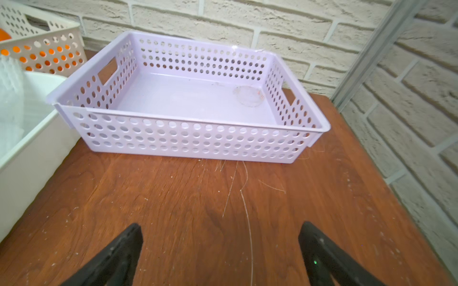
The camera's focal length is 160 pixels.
Before the grasp: does the empty purple basket at (193, 143) fit within a 21 cm grip aperture?
Answer: no
I want to know how far the empty purple basket at (193, 143) is from the camera. Tell me briefly.
Answer: Looks like 20.0 cm.
